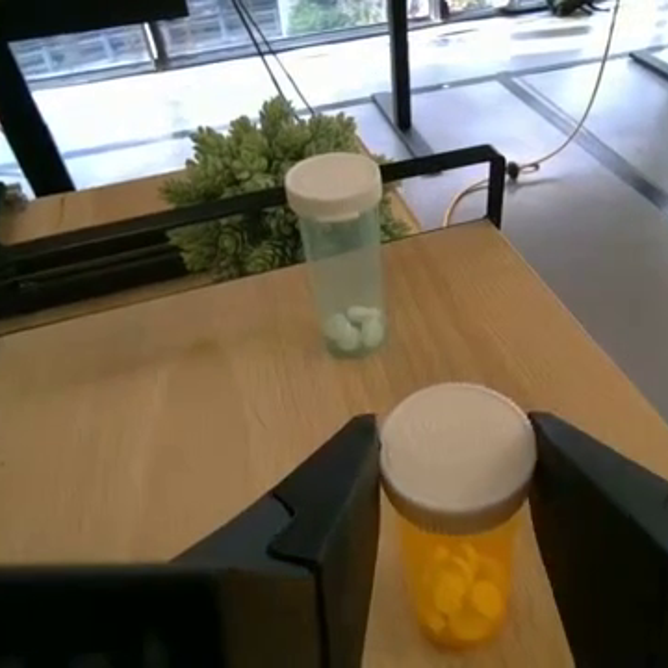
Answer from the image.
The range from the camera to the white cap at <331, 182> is 16.4 centimetres.
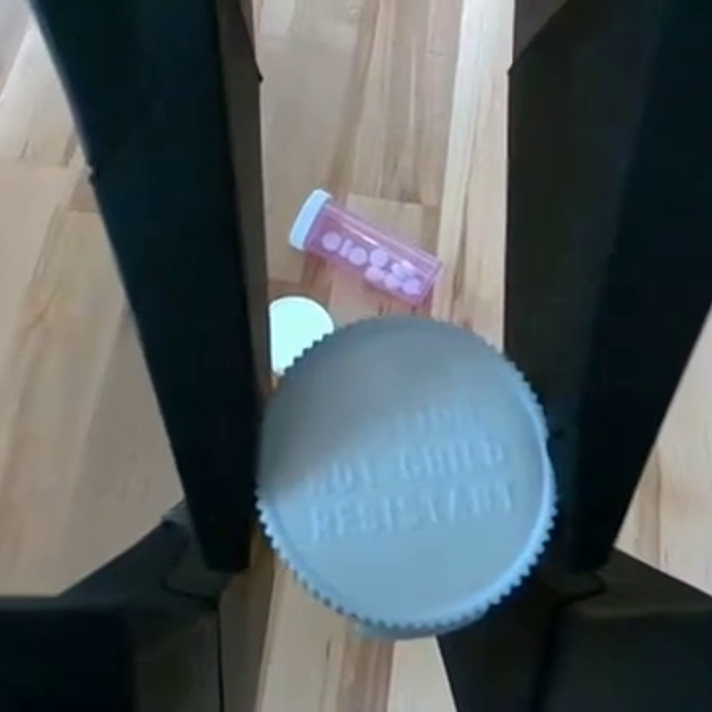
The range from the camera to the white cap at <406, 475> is 6.3 centimetres.
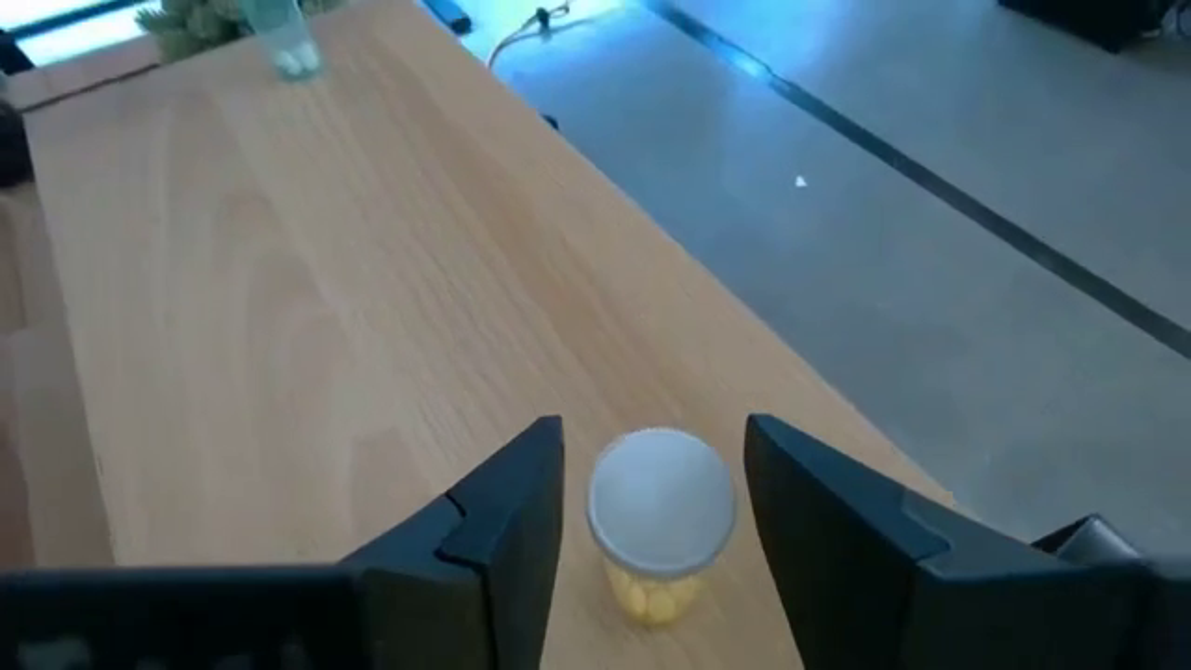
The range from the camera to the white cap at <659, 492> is 10.3 centimetres.
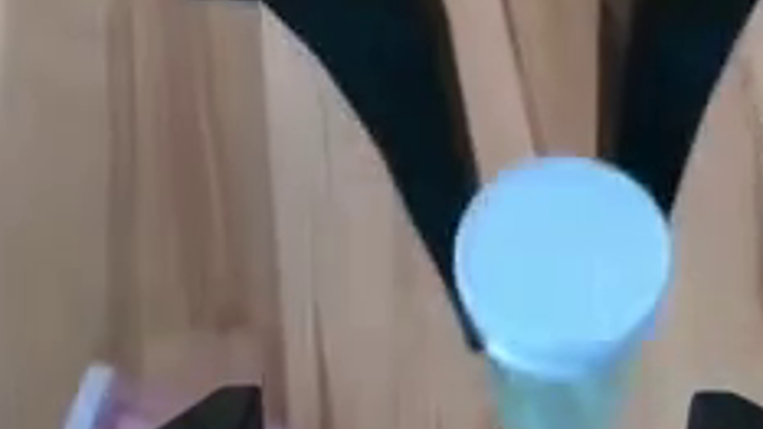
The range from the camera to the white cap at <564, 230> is 12.5 centimetres.
